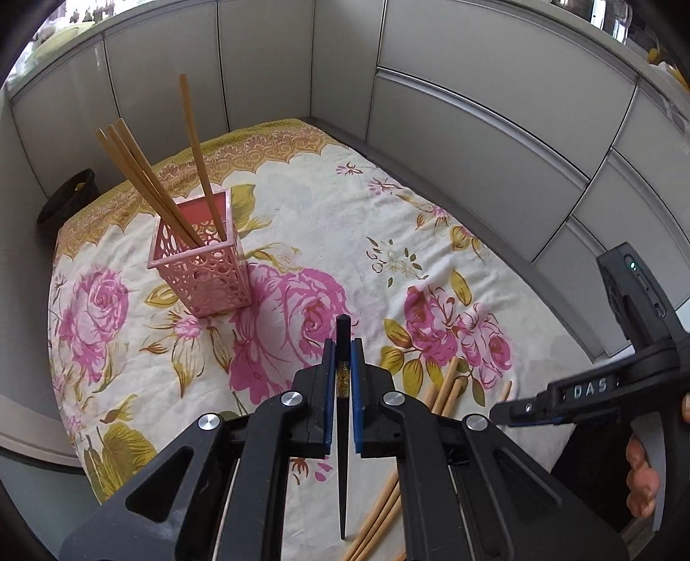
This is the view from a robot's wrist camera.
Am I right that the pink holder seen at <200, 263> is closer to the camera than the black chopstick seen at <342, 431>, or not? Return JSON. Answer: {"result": false}
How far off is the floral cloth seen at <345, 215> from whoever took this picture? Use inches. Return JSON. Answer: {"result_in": 14.0}
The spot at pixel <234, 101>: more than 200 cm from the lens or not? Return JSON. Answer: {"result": false}
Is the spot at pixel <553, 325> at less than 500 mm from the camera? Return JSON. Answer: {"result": true}
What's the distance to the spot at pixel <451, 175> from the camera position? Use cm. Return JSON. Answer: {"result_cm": 72.9}
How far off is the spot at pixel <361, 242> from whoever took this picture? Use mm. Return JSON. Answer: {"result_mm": 329}
